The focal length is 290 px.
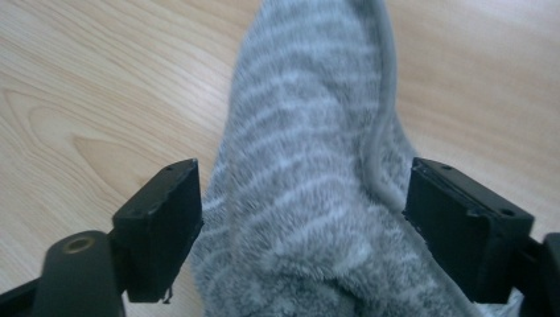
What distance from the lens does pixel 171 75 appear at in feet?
0.612

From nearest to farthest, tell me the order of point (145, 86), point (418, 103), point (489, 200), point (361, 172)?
point (489, 200) → point (361, 172) → point (418, 103) → point (145, 86)

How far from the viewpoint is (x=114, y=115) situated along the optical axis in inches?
7.14

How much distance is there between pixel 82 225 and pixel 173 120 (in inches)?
3.07

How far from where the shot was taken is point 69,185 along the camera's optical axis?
17.0cm

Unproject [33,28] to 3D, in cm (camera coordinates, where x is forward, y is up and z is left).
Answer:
(21.1, 9.6, 18.2)

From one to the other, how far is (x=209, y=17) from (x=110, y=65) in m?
0.075

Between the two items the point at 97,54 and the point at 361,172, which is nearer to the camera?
the point at 361,172

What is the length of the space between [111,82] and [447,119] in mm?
209

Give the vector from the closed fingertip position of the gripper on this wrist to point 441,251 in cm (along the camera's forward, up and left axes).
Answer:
(-3.4, -1.9, -3.6)

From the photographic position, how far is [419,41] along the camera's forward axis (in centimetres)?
17.6

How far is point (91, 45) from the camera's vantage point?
0.659 feet

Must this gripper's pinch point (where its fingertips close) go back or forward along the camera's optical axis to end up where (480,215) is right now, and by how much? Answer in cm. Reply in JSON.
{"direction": "back", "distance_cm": 4.7}

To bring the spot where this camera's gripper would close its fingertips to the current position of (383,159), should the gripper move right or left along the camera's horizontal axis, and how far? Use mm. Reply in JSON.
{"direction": "right", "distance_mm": 43}

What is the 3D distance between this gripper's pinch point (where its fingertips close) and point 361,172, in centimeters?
4.3

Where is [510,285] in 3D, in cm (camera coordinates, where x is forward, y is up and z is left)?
(6.5, -2.9, -5.2)

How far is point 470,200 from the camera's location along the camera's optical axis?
0.071 m

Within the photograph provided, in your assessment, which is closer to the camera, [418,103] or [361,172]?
[361,172]

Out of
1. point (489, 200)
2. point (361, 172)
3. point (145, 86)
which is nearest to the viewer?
point (489, 200)

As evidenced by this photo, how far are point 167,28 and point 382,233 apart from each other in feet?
0.621

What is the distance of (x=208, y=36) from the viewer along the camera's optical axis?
193 mm

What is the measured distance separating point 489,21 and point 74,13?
28.5cm

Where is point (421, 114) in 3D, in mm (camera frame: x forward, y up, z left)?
(162, 25, -81)

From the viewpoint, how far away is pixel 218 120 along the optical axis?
17.3cm

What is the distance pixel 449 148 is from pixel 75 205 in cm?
21.3

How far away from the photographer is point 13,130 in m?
0.185

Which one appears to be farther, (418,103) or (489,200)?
(418,103)
